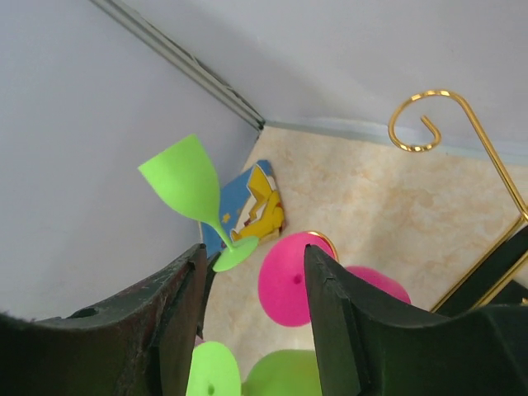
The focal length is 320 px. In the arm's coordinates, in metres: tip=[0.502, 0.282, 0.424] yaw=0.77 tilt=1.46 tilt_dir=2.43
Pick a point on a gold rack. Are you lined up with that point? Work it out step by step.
Gold rack: at (521, 220)
Spot straight below the gripper: (448, 342)
Error right in the image ~ 0.127 m
Error up in the image ~ 0.131 m
Image right, in the arm's axes = (cos(yaw), sin(yaw)) = (cos(0.77), sin(0.77)) = (0.718, 0.696)
Image up, in the arm's axes = (-sin(yaw), cos(yaw)) = (-0.696, 0.718)
Move = error right * image right + error up * image up = 0.127 * (0.718, 0.696) + 0.131 * (-0.696, 0.718) = (0.000, 0.182) m
Target = tip + move = (0.502, 0.282) + (0.000, 0.182) = (0.502, 0.464) m
Length of the move = sqrt(0.000**2 + 0.182**2) = 0.182 m
Lined up (within 0.02 m)? 0.182 >= 0.02, so no
